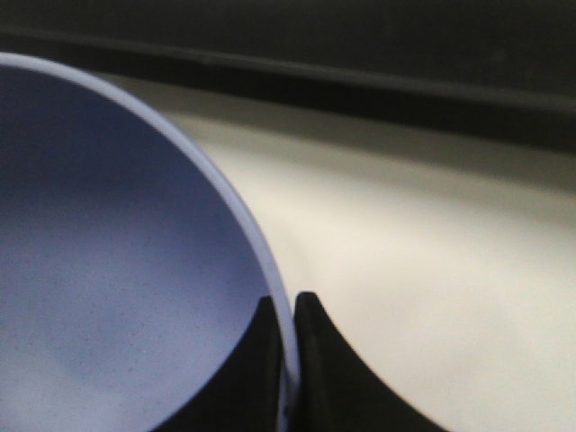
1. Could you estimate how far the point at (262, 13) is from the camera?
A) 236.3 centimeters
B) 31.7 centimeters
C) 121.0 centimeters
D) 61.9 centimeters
B) 31.7 centimeters
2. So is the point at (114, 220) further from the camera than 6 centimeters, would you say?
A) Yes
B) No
A) Yes
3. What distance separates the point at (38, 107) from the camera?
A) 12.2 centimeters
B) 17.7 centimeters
A) 12.2 centimeters
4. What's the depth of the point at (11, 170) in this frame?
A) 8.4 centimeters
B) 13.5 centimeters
B) 13.5 centimeters
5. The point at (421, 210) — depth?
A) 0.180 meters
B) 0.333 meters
B) 0.333 meters
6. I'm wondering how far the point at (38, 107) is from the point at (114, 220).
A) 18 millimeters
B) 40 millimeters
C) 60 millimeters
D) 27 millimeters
B) 40 millimeters
